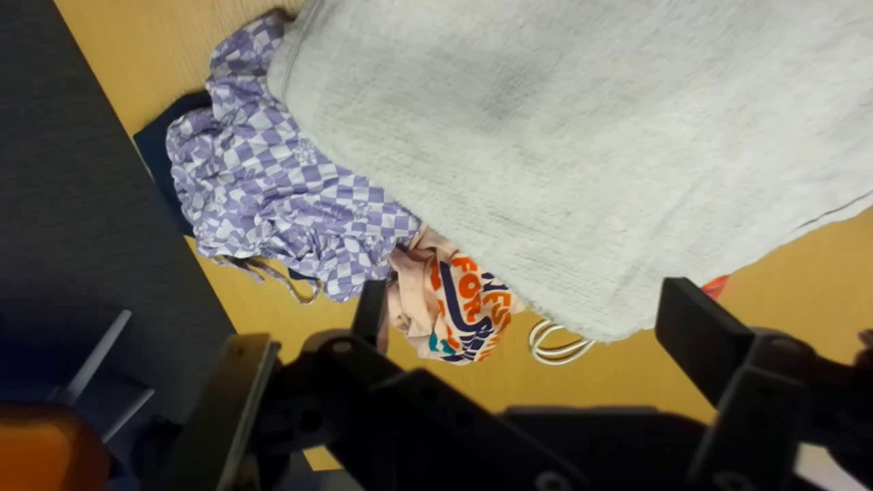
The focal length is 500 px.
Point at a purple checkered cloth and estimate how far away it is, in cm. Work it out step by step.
Position in the image: (277, 203)
Endpoints: (207, 80), (348, 298)
Apparent size = √((348 − 207)² + (298 − 80)²) = 260 px
Physical size ≈ 24.8 cm
Distance = focal length × physical size / apparent size = 500 × 24.8 / 260 = 47.7 cm
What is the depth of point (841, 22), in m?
0.29
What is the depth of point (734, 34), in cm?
30.0
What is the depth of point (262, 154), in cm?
43.3
